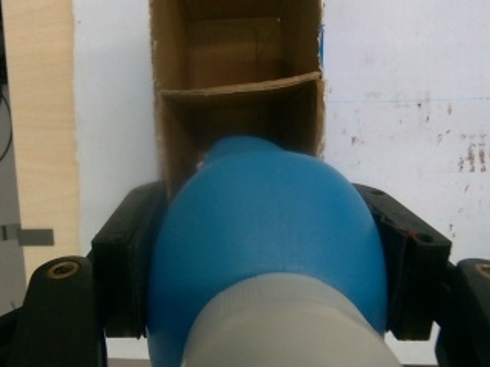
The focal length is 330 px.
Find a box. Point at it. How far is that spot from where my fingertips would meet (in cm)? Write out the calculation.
Where the fingertips would meet: pixel (250, 206), depth ≈ 11.4 cm
Box: pixel (264, 49), depth ≈ 34.3 cm
Forward = object depth - fingertip depth = 34.3 - 11.4 = 22.9 cm
Right of the fingertips ≈ 3.4 cm
Down from the fingertips ≈ -14.7 cm
Straight-line distance = sqrt(forward^2 + right^2 + down^2) = sqrt(22.9^2 + 3.4^2 + (-14.7)^2) = 27.4 cm
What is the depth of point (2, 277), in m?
1.15
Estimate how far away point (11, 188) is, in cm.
111.0
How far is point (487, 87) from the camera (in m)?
0.34
